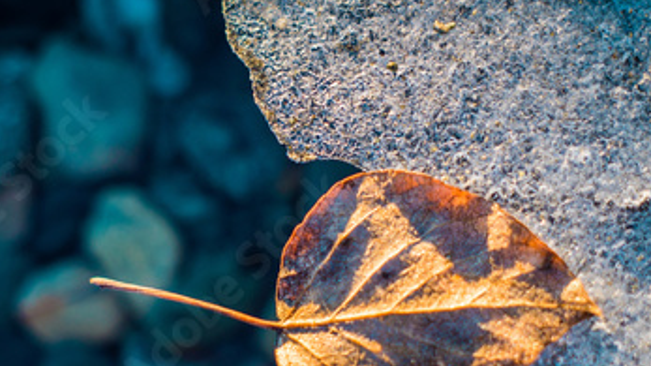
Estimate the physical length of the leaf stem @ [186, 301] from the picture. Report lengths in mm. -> 35 mm
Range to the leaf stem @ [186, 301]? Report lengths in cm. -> 15 cm
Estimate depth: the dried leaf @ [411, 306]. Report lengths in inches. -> 5 in
